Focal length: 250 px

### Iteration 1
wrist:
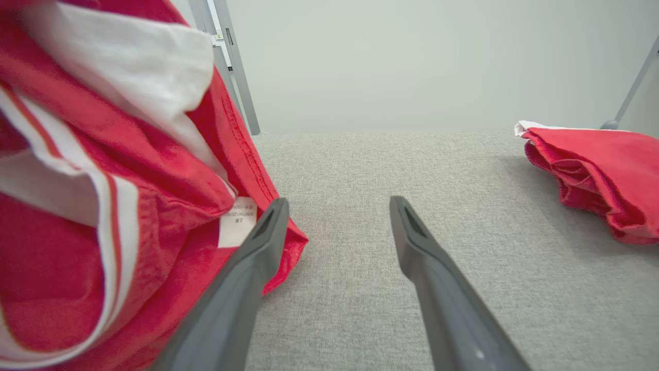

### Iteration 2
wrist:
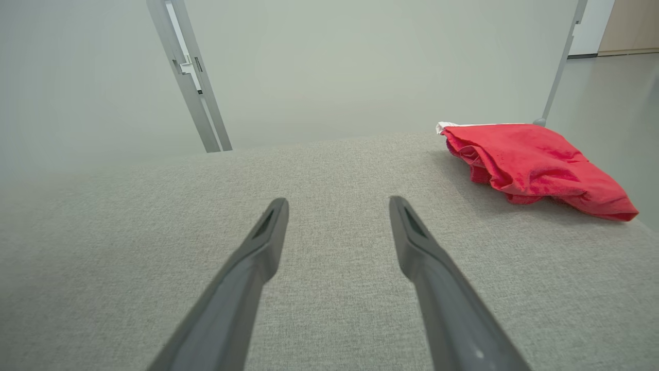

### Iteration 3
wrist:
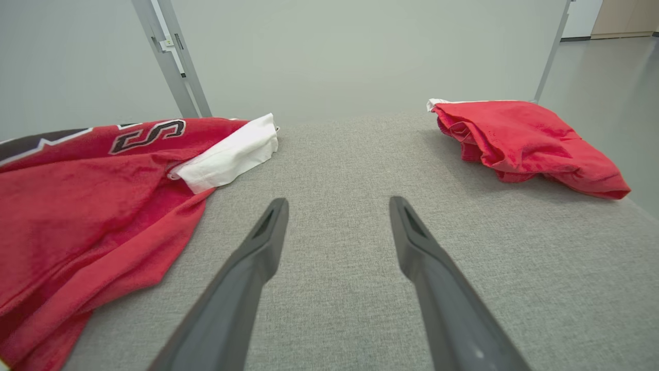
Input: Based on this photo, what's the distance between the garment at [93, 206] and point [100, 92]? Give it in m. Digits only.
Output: 0.651
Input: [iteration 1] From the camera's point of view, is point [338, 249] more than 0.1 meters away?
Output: yes
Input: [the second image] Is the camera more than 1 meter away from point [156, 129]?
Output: no
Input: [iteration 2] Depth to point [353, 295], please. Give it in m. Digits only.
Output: 0.195
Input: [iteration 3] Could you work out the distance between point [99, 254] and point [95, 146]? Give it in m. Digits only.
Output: 0.106
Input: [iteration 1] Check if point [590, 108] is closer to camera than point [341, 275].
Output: no
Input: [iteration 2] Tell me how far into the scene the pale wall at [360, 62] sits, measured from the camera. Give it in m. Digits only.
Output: 0.659
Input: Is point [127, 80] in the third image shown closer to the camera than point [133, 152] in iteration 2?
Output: yes
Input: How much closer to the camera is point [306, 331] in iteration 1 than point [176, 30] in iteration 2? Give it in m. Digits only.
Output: 0.442
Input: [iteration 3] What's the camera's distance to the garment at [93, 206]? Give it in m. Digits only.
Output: 0.206
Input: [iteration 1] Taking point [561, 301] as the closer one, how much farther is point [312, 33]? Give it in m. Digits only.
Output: 0.416
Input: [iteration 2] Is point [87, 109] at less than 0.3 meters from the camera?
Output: no
